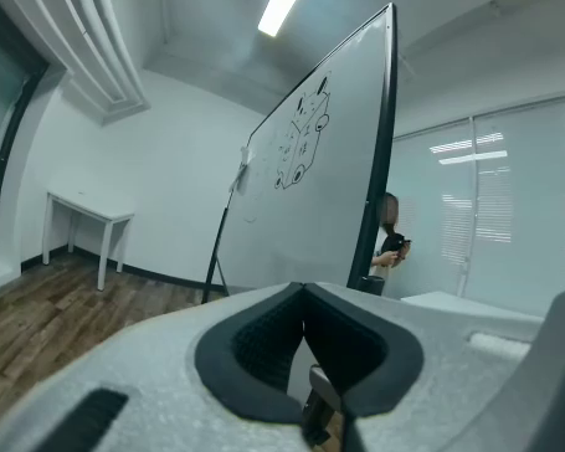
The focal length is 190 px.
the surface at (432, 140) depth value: 142.4 cm
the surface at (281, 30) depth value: 164.3 cm
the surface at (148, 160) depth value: 198.0 cm
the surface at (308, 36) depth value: 165.8 cm
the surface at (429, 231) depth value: 144.4 cm
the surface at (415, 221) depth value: 156.9 cm
